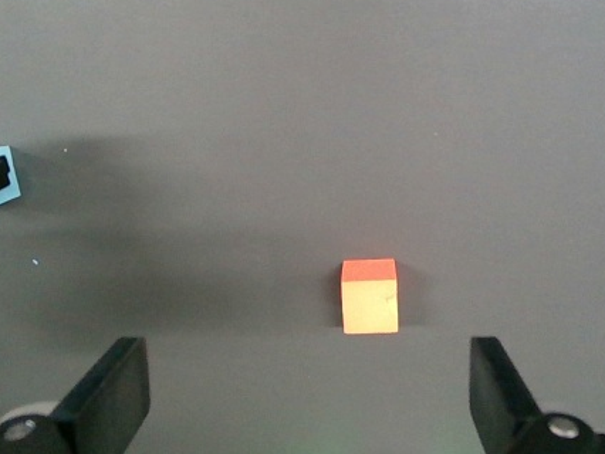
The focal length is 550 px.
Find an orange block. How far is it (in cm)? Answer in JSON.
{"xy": [367, 280], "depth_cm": 60.6}
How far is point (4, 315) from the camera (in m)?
0.695
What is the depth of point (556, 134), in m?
0.616
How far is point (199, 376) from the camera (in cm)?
70.0
